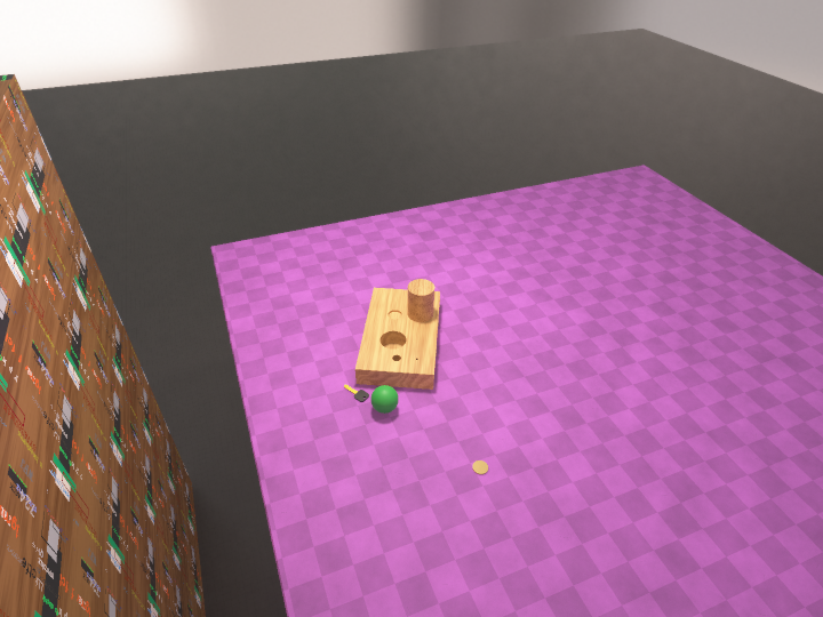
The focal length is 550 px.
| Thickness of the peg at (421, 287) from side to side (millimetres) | 47 mm |
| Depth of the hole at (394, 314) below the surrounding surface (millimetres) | 4 mm |
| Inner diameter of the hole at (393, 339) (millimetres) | 45 mm |
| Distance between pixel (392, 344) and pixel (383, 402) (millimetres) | 159 mm |
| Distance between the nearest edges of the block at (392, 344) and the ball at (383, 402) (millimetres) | 25 mm |
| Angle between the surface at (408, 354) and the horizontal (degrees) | 0° |
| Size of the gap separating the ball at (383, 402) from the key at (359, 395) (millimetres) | 18 mm |
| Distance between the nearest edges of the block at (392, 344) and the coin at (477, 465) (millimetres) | 148 mm |
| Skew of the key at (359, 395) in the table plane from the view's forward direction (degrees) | 53° |
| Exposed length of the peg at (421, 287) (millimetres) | 61 mm |
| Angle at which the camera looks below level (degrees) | 40° |
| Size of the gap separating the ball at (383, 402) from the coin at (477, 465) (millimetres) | 144 mm |
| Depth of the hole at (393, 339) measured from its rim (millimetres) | 29 mm |
